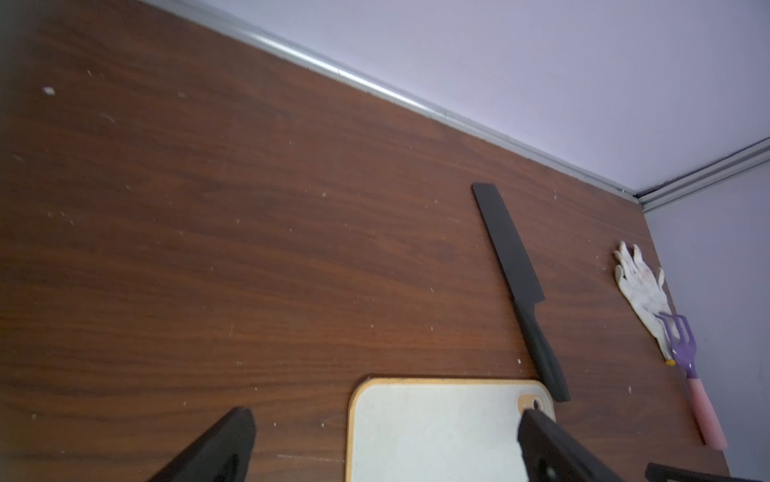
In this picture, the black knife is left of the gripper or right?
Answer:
right
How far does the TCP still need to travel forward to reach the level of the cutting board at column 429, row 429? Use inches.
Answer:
3.9in
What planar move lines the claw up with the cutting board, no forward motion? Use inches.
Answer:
right by 1.7in / down by 6.5in
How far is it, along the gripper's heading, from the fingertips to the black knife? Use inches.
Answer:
10.1in
